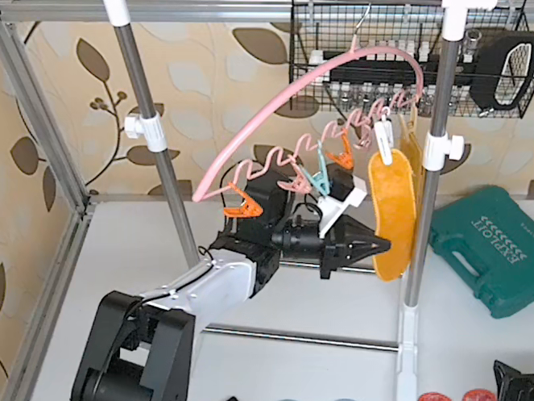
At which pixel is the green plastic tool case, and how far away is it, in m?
(488, 237), 1.099 m
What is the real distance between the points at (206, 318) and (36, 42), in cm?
66.8
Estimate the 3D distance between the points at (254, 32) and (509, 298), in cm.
62.3
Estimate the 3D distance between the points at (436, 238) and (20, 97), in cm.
79.1
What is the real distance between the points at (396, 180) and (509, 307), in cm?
36.0
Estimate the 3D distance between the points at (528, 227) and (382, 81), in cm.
44.1
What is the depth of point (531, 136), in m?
1.146
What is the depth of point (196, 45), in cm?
99.9
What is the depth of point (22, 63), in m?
1.009
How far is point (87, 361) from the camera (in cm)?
56.0
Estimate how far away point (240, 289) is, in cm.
70.9
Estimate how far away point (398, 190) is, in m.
0.808
